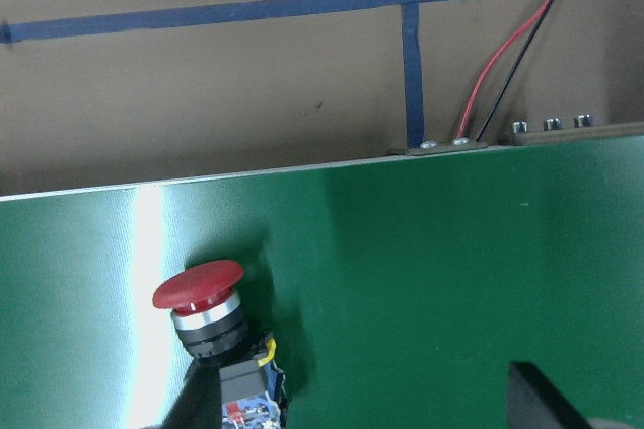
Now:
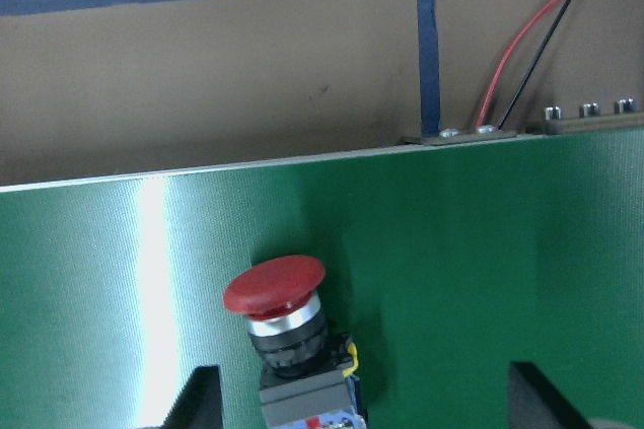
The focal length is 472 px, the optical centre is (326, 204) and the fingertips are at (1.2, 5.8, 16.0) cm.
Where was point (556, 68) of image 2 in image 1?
[528, 87]
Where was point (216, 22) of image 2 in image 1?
[220, 46]
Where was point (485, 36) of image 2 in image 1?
[463, 58]
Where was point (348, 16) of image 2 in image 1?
[340, 40]
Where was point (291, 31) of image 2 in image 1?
[288, 54]
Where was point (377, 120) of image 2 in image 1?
[367, 133]
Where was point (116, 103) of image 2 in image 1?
[127, 119]
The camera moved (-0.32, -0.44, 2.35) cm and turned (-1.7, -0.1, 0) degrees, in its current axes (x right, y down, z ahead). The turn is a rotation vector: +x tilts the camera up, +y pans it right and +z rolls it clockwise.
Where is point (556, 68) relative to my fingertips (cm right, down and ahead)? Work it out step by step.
In image 1: (528, 87)
Lens distortion: small
Corrected for the turn = (528, 87) rotated by (1.7, 0.1, 0) degrees = (531, 72)
Disparity in x = 531 - 556 = -25 px
Pixels from centre = 531 - 326 = 205 px
Depth = (focal length · move right - pixels from centre · move ahead) / disparity = (472 · (-0.32) - 205 · 2.35) / (-25) = (-151.04 - 481.75) / (-25) = -632.79 / (-25) = 25.3 cm
Right of the camera = (x - centre x) · depth / focal length = (556 - 326) · 25.3 / 472 = 12.3 cm
Down from the camera = (y - centre y) · depth / focal length = (68 - 204) · 25.3 / 472 = -7.3 cm
Offset = (right, down, depth) - fingertips = (12.3, -7.3, 25.3) - (1.2, 5.8, 16.0) = (11.1, -13.1, 9.3) cm
Is that point where the fingertips would close? no
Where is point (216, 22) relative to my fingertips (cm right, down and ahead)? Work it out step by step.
In image 1: (220, 46)
Lens distortion: small
Corrected for the turn = (220, 46) rotated by (1.7, 0.1, 0) degrees = (220, 30)
Disparity in y = 30 - 22 = 8 px, too small to triangulate
Depth by eye ≈ 24.7 cm
Right of the camera = (x - centre x) · depth / focal length = (216 - 326) · 24.7 / 472 = -5.8 cm
Down from the camera = (y - centre y) · depth / focal length = (22 - 204) · 24.7 / 472 = -9.5 cm
Offset = (right, down, depth) - fingertips = (-5.8, -9.5, 24.7) - (1.2, 5.8, 16.0) = (-7.0, -15.3, 8.7) cm
Is that point where the fingertips would close? no
